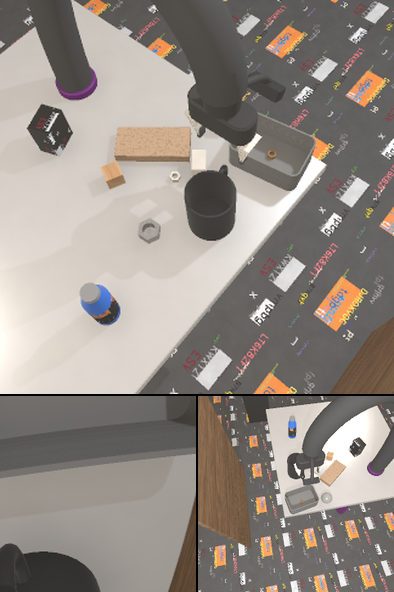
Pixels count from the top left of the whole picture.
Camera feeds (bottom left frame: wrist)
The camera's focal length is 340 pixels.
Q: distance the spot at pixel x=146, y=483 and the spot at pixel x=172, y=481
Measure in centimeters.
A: 1.9 centimeters
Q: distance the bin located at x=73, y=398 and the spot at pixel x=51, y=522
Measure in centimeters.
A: 8.0 centimeters
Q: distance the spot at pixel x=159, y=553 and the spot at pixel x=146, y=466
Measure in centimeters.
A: 6.8 centimeters
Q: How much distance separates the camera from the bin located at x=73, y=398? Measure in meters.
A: 0.189 meters
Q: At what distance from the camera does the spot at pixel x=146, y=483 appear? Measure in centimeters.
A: 22.3 centimeters
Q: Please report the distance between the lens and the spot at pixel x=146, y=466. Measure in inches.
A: 8.6 inches
